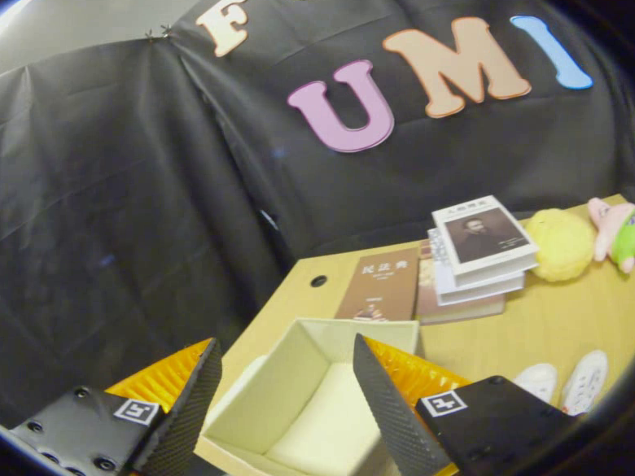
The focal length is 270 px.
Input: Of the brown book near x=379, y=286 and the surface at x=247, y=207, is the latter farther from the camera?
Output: Yes.
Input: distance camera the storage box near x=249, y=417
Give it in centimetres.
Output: 28 centimeters.
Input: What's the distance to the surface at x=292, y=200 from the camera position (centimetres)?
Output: 103 centimeters.
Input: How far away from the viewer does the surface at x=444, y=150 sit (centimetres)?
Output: 72 centimeters.
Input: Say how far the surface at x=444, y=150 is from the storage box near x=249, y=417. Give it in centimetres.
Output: 88 centimeters.
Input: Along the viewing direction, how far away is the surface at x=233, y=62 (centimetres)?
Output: 76 centimeters.
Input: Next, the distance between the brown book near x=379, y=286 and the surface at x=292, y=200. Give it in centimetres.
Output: 58 centimeters.
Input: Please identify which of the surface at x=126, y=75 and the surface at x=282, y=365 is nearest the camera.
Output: The surface at x=282, y=365.
